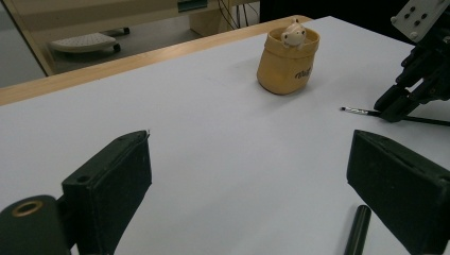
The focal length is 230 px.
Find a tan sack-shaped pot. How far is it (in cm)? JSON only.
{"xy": [284, 69], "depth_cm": 32.2}
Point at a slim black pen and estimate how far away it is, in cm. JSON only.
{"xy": [376, 114], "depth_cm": 31.9}
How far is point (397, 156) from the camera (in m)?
0.070
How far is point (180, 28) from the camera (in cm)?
214.2
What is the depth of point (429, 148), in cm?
27.7
